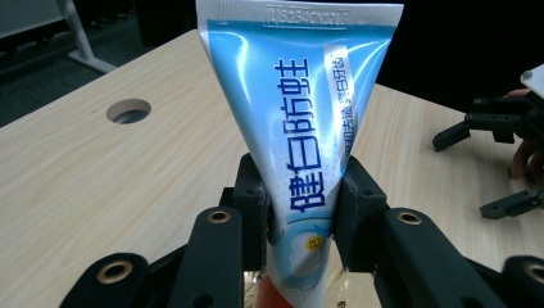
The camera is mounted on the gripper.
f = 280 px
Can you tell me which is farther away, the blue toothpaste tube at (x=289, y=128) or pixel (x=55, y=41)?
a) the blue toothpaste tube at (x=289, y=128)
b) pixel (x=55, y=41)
b
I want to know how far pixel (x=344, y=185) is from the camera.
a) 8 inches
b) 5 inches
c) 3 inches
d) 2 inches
c
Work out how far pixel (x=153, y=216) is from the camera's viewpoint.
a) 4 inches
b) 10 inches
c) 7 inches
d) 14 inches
b
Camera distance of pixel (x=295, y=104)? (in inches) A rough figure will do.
3 inches
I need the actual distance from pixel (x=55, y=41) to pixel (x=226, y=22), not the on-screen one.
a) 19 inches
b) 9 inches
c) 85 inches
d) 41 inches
c
